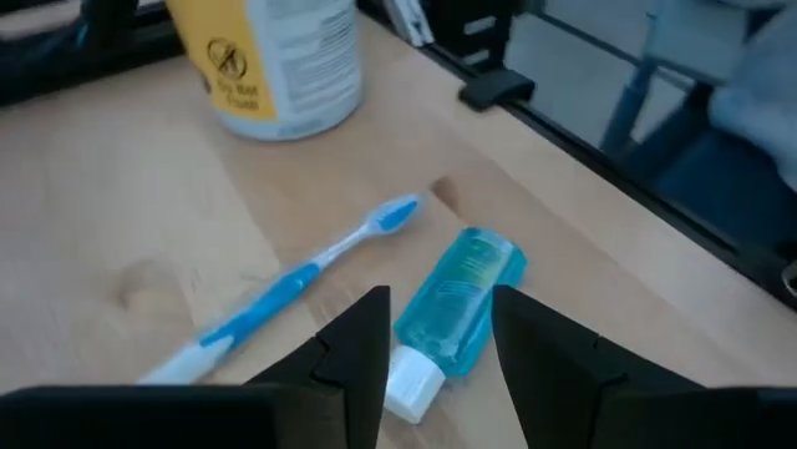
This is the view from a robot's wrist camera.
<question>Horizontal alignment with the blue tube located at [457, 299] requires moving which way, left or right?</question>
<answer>right</answer>
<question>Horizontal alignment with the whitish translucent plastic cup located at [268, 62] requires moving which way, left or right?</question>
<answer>left</answer>
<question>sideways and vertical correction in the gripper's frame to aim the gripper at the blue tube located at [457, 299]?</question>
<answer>right by 13 millimeters and down by 30 millimeters</answer>
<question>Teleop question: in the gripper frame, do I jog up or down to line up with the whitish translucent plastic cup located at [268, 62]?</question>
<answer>up</answer>
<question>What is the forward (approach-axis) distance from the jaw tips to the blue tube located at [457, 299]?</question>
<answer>51 millimeters</answer>
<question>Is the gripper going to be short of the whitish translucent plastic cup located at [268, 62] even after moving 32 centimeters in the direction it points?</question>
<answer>no</answer>
